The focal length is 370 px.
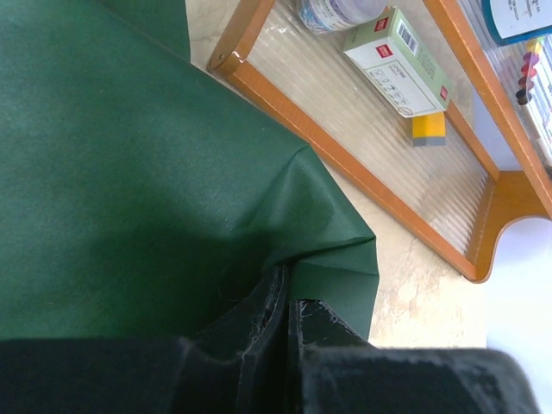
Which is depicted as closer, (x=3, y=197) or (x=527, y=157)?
(x=3, y=197)

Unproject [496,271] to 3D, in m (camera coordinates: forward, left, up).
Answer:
(0.621, -0.390, -0.114)

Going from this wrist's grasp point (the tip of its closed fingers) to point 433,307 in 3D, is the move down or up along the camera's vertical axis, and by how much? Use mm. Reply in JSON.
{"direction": "down", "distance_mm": 118}

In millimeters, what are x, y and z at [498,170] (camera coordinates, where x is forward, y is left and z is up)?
(578, -366, 60)

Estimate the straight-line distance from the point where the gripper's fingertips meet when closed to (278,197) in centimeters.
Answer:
3.0

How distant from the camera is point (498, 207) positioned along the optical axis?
56.0 cm

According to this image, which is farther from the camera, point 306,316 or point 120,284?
point 120,284

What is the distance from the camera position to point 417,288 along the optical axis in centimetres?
48.1

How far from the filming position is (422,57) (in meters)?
0.340

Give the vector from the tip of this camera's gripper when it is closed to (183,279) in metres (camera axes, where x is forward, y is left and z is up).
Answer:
(0.004, 0.043, -0.003)

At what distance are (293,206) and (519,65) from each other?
249 millimetres

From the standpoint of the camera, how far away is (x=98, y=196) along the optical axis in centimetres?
14.0

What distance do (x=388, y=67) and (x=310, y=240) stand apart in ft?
0.852

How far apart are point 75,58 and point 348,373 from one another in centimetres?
14.0

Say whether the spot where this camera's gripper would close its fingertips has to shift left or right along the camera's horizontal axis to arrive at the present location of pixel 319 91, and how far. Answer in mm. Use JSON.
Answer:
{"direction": "right", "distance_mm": 36}

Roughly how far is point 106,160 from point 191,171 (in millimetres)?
30

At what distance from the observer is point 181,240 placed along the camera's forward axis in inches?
5.85

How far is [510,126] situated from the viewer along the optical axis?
0.865 feet

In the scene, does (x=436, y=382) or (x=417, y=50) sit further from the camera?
(x=417, y=50)

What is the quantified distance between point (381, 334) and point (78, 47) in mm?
416

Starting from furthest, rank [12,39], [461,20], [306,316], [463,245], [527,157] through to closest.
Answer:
1. [463,245]
2. [527,157]
3. [461,20]
4. [12,39]
5. [306,316]

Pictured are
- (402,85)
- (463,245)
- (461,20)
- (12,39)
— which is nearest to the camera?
(12,39)

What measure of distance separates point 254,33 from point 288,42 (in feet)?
0.224

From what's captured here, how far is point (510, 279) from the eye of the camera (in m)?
0.606

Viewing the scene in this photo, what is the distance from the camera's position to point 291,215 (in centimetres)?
14.9

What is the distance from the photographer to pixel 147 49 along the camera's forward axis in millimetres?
136

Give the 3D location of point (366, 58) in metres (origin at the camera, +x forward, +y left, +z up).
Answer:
(0.343, -0.086, 0.140)
